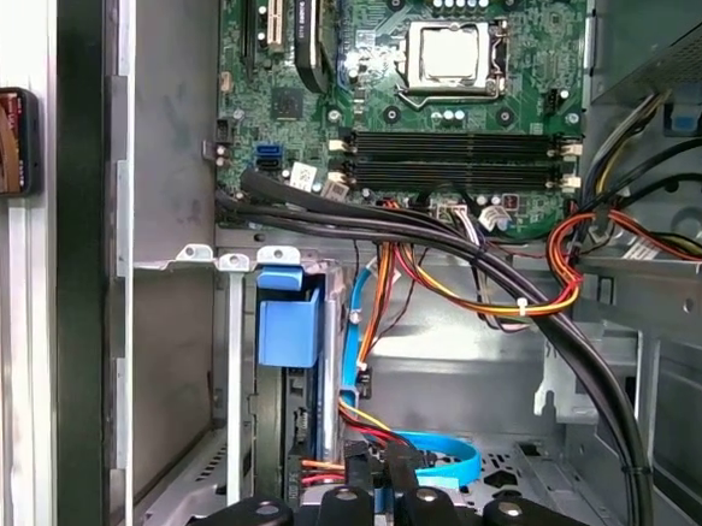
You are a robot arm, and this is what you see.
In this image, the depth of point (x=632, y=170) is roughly 29.6 centimetres.
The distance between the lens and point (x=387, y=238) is 26.0 centimetres.
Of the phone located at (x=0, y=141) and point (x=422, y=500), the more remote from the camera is the phone located at (x=0, y=141).
